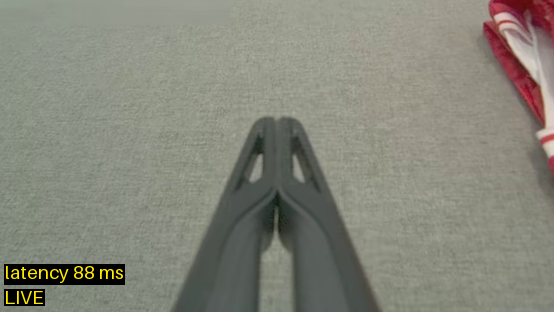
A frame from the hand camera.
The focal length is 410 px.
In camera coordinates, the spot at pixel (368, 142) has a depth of 8.5 inches.
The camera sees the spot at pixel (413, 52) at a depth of 10.4 inches.
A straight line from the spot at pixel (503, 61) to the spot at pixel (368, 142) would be 4.2 inches long.
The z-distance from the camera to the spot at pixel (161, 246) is 7.7 inches.
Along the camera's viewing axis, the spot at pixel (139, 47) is 12.4 inches out.
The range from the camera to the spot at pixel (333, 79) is 10.0 inches.
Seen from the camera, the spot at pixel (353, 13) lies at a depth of 12.4 inches.
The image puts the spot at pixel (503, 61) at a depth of 9.5 inches.
